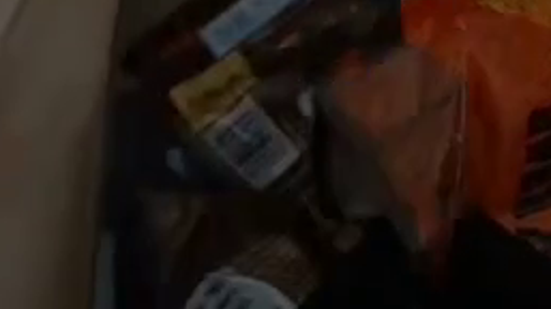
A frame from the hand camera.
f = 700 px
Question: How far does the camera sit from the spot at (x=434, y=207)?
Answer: It's about 9.3 centimeters away.

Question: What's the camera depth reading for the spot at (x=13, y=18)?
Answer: Roughly 25.7 centimeters.

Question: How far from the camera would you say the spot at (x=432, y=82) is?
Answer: I'd say 9.6 centimeters.

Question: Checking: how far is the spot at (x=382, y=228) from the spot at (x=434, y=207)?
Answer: My estimate is 0.8 centimeters.

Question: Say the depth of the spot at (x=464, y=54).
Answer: Roughly 9.7 centimeters from the viewpoint.

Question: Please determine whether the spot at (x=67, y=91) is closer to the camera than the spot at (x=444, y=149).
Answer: no

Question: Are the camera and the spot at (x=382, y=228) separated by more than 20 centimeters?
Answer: no

